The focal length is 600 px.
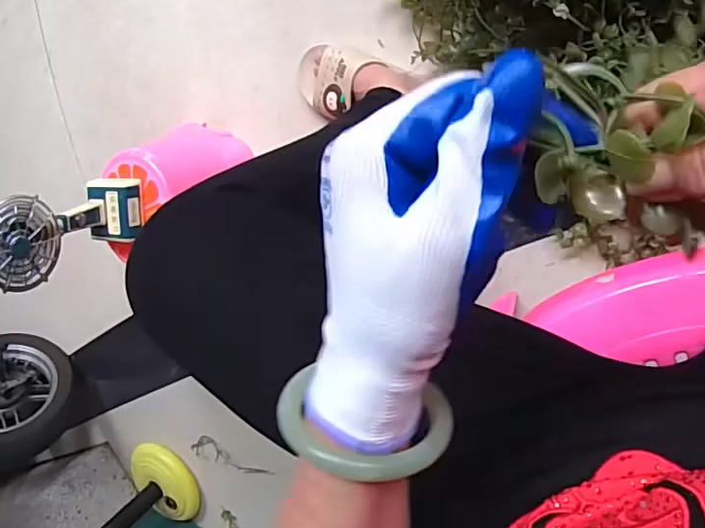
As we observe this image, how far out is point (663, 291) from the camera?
0.403 meters

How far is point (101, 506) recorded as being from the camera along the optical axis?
4.125 feet

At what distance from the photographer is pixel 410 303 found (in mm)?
192

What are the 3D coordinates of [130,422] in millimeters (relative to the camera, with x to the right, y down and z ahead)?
(-533, 337, 1284)

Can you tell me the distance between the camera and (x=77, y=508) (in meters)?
1.209

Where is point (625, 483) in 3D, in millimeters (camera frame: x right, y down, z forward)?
(122, 102, 240)

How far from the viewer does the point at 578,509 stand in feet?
0.788

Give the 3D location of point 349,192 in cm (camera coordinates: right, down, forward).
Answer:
(-0.2, -2.3, 19.8)

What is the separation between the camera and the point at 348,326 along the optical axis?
0.211 metres

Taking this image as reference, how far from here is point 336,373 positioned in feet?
0.731

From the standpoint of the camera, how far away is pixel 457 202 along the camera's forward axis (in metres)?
0.177

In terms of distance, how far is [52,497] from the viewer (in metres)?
1.177
